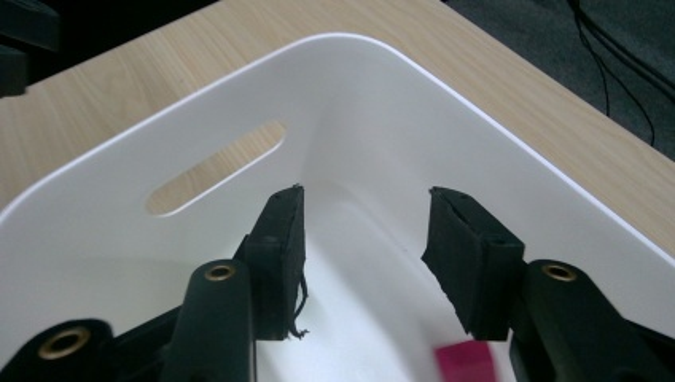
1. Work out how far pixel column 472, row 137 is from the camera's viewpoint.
149 millimeters
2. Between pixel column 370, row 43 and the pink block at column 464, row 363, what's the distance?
202 millimeters
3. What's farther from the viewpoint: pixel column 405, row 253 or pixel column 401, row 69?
pixel column 405, row 253
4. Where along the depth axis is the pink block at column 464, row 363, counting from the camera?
222 millimeters
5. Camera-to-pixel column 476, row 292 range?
74 millimeters
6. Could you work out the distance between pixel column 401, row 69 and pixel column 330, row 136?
70 millimeters
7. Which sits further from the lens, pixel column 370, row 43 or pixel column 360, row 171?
pixel column 360, row 171
